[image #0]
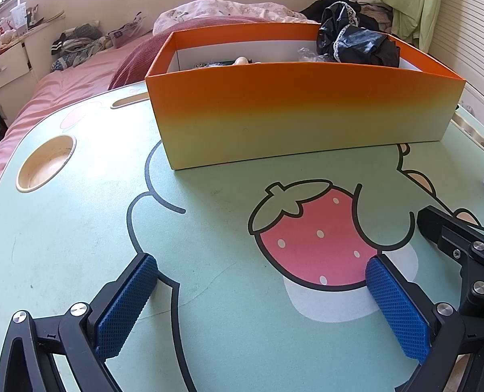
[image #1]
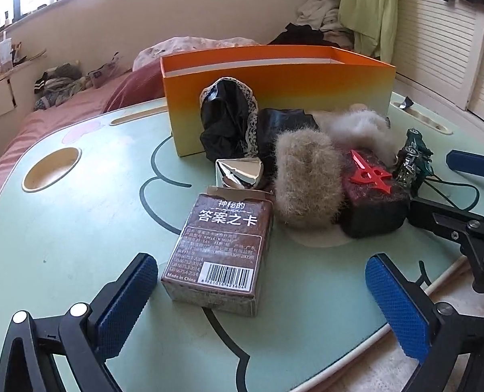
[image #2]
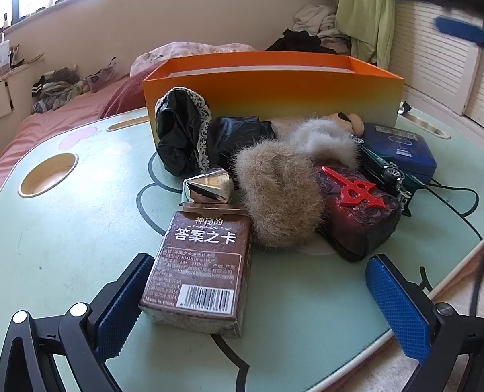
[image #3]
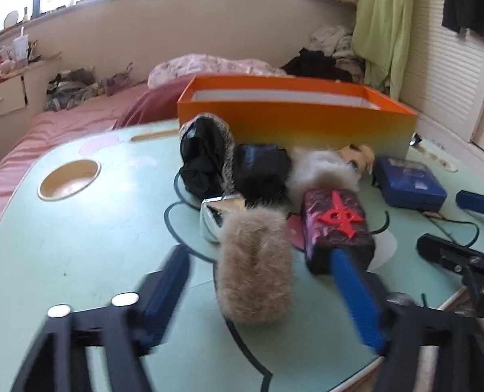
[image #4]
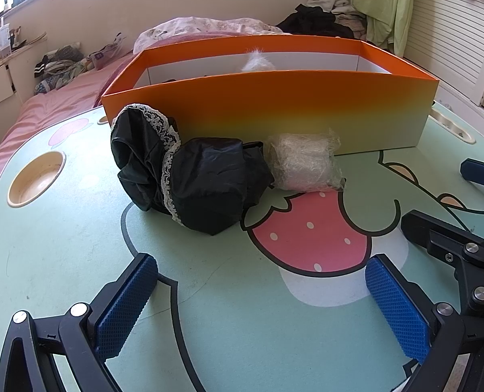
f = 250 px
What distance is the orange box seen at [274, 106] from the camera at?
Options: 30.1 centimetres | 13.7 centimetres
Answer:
13.7 centimetres
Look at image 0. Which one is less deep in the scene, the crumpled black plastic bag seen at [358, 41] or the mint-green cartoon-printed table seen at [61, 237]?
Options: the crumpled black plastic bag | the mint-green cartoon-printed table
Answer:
the mint-green cartoon-printed table
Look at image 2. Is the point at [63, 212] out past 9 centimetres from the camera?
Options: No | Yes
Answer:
Yes
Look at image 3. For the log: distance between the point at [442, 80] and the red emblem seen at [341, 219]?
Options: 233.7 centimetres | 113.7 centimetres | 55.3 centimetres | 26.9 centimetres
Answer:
113.7 centimetres
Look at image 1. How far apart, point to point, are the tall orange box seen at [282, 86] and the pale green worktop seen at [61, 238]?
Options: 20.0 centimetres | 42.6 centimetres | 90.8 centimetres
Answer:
20.0 centimetres
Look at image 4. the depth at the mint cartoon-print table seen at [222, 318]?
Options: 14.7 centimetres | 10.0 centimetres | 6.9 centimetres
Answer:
10.0 centimetres
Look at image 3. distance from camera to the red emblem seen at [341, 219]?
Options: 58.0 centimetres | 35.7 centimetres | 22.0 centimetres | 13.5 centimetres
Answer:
13.5 centimetres
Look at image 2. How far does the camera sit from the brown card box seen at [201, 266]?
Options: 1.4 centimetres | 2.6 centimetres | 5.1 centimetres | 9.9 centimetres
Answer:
9.9 centimetres
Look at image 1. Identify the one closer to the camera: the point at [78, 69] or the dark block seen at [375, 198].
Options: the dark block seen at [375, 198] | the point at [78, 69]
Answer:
the dark block seen at [375, 198]
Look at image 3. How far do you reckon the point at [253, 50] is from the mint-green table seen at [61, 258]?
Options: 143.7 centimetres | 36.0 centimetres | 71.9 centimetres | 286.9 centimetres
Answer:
143.7 centimetres
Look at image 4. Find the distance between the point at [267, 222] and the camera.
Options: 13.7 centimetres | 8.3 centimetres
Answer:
13.7 centimetres
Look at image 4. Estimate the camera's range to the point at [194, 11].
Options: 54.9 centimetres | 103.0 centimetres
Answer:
103.0 centimetres
